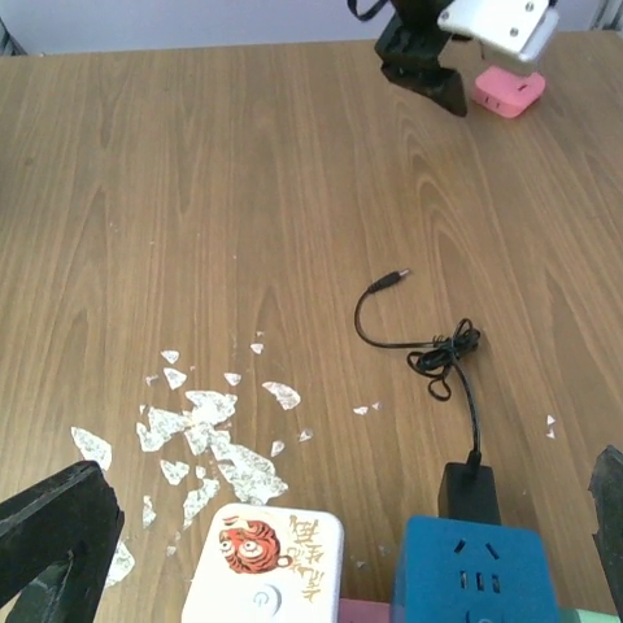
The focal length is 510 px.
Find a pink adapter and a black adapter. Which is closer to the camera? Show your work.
Pink adapter: pixel (501, 91), depth ≈ 49.6 cm
Black adapter: pixel (467, 499), depth ≈ 25.5 cm
Comparison: 25.5 < 49.6
Closer to the camera: black adapter
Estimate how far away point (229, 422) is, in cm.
32.1
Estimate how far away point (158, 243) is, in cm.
39.6
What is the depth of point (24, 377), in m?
0.33
